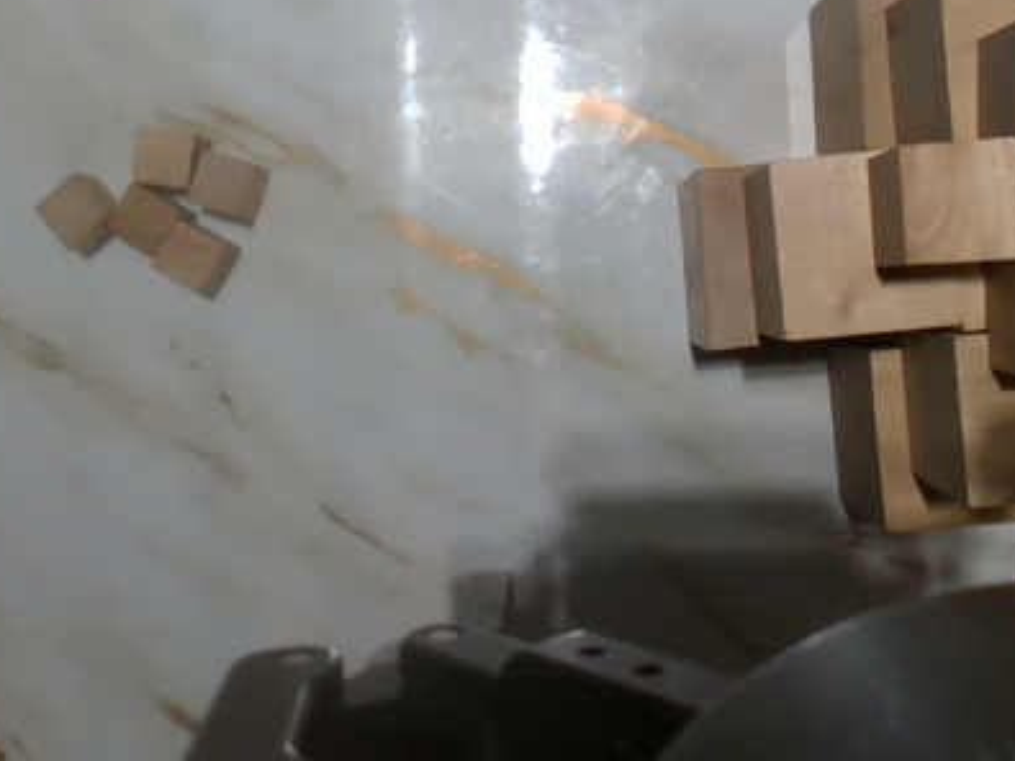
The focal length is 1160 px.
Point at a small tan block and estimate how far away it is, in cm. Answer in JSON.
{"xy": [73, 209], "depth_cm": 41.0}
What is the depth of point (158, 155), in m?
0.41
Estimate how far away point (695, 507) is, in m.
0.43
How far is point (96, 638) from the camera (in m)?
0.43
